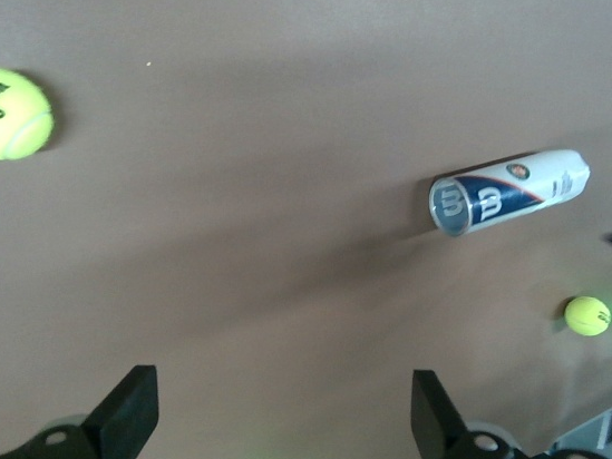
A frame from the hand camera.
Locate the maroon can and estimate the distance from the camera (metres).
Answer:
I can't answer that: there isn't a maroon can in the photo.
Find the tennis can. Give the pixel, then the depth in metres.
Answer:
column 510, row 189, 0.52 m
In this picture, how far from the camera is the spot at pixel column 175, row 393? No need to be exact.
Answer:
The range from the camera to the spot at pixel column 175, row 393 is 0.52 m.
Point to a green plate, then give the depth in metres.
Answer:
I can't tell, because I don't see any green plate.
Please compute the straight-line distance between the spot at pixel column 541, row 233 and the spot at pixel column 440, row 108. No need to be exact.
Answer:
The distance from the spot at pixel column 541, row 233 to the spot at pixel column 440, row 108 is 0.30 m.
